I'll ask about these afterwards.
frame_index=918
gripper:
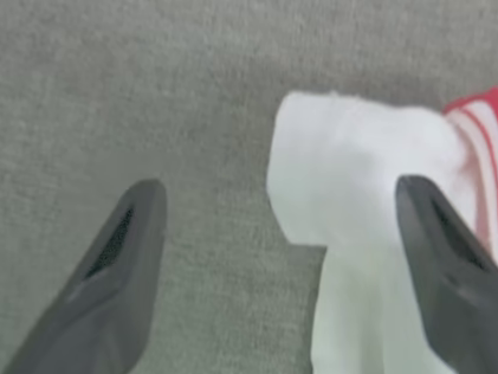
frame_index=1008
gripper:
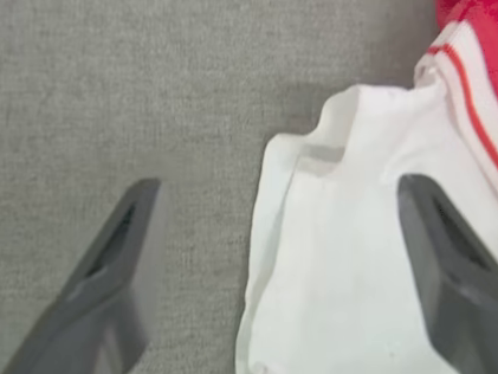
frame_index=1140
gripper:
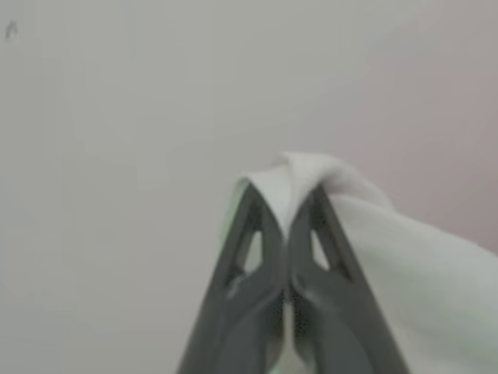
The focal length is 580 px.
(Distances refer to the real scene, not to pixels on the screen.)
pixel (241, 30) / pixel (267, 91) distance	4.0 centimeters
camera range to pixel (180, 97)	34.6 centimeters
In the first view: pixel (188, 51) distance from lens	18.2 centimeters
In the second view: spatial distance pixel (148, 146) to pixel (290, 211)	5.5 centimeters
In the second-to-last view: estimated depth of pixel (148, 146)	20.8 centimeters
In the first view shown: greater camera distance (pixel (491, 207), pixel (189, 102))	pixel (189, 102)
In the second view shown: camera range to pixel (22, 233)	19.7 centimeters
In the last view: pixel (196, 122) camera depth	35.3 centimeters
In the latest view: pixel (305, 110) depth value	35.1 centimeters
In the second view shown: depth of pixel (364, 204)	20.6 centimeters
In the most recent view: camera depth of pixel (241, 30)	33.4 centimeters
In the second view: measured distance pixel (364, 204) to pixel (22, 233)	11.4 centimeters
